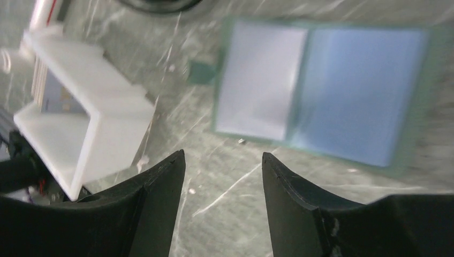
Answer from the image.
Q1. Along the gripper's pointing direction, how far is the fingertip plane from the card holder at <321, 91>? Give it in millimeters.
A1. Something like 55 millimeters.

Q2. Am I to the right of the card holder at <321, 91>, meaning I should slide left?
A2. No.

